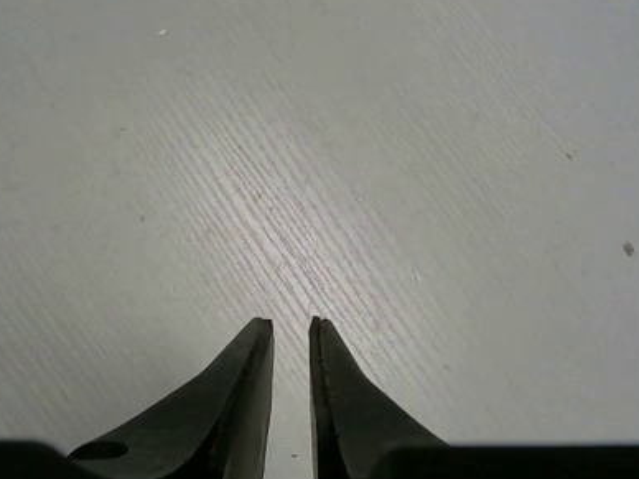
Kindly provide the distance between point (382, 112) and point (99, 374). Answer in inches. Just the number.
Answer: 7.0
Checking: how far is point (382, 112) from my camera right now, in inches? Just the number.
Answer: 12.5
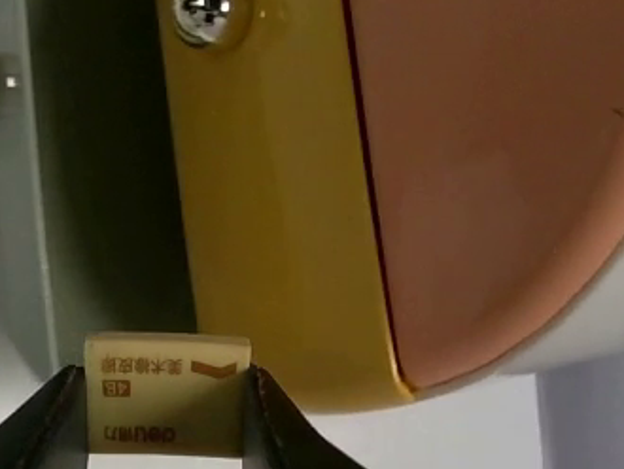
Kindly provide the distance between point (511, 161) and point (362, 174). Answer in inches. Just the number.
Answer: 1.4
Checking: how far is point (135, 350) from my camera right now, in inches? Just the number.
Answer: 5.4
